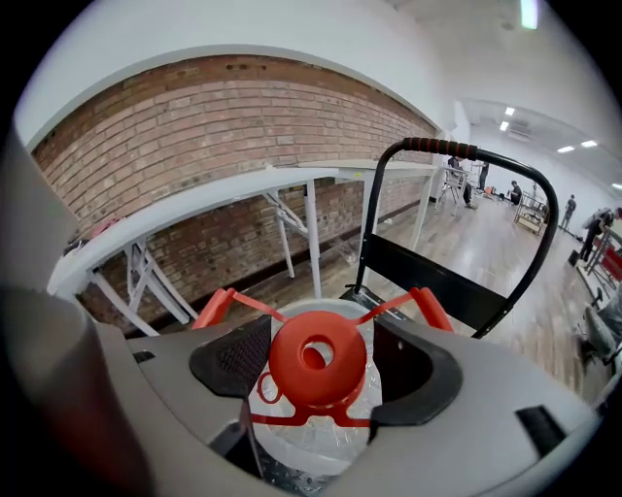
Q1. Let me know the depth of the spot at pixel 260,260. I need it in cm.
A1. 101.0

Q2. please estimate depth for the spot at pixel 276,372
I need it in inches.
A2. 2.8

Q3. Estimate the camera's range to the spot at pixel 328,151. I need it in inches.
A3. 37.5

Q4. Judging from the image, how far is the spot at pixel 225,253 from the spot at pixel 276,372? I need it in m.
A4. 0.948

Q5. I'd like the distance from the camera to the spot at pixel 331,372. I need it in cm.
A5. 7.0

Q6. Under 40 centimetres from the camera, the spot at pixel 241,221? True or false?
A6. false

